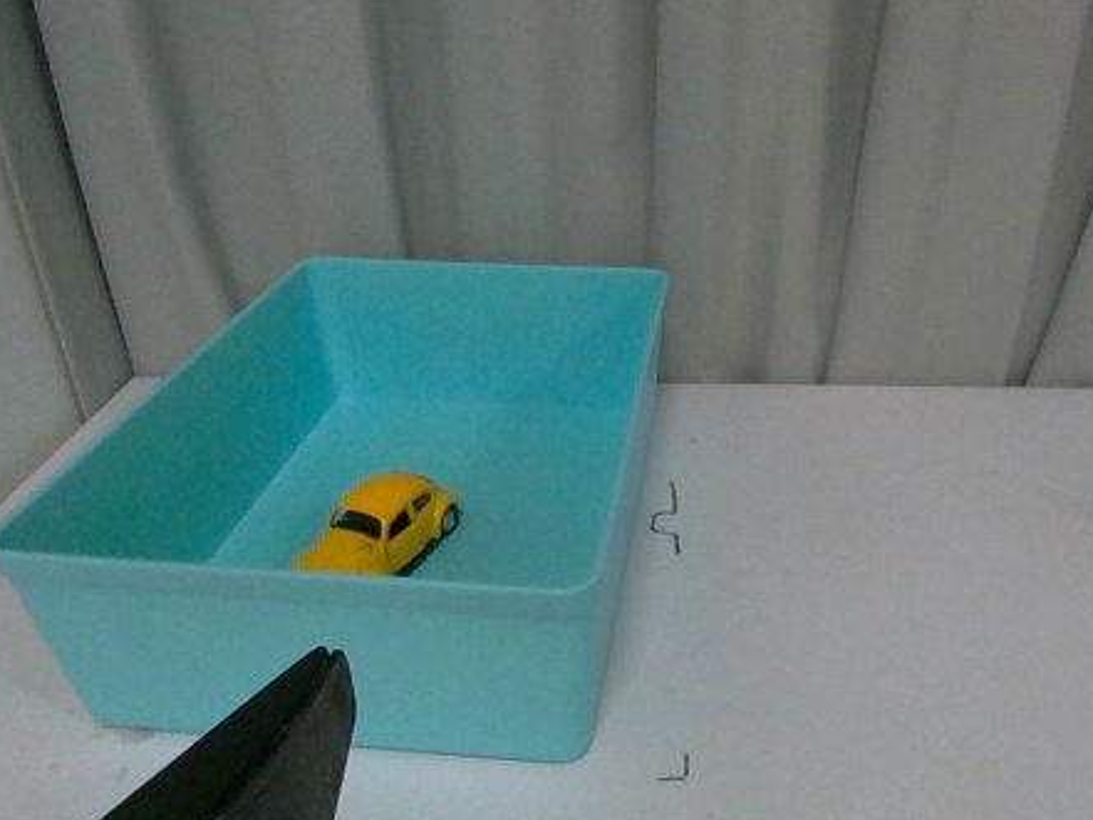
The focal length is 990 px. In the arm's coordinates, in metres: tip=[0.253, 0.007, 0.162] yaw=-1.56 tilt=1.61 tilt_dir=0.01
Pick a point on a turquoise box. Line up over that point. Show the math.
Turquoise box: at (425, 670)
Going straight down, the gripper lands: below the picture
Offset right in the picture ≈ -0.089 m
Offset up in the picture ≈ 0.212 m
Picture right, in the arm's axes = (cos(yaw), sin(yaw)) = (cos(-1.56), sin(-1.56)) = (0.011, -1.000)
Picture up, in the arm's axes = (-sin(yaw), cos(yaw)) = (1.000, 0.011)
Move = offset right × picture right + offset up × picture up = -0.089 × (0.011, -1.000) + 0.212 × (1.000, 0.011) = (0.211, 0.091) m
Target = tip + move = (0.253, 0.007) + (0.211, 0.091) = (0.464, 0.098) m
Distance to move = √(0.211² + 0.091²) = 0.230 m
Already lined up (within 0.02 m)? 0.230 ≥ 0.02, so no
